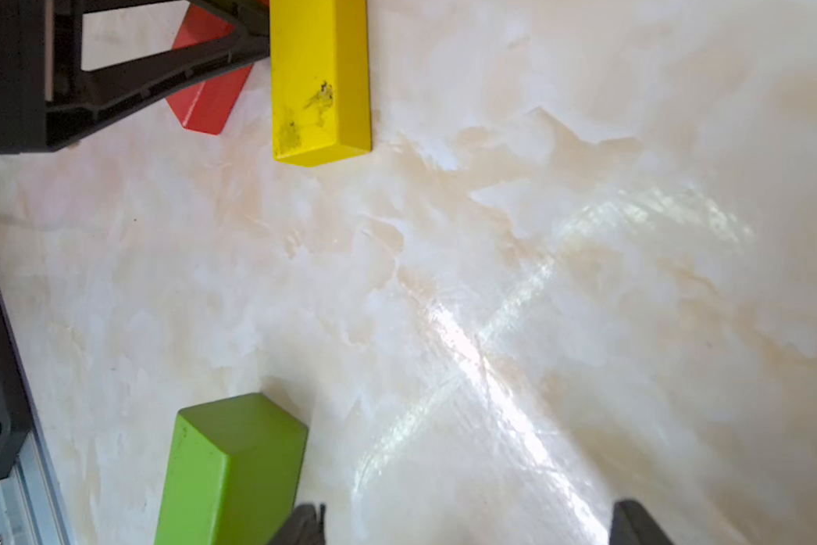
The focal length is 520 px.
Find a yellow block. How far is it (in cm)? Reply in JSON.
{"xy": [319, 2], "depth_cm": 15.9}
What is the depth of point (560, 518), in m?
0.13
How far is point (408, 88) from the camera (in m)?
0.16
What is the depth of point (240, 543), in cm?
16.1
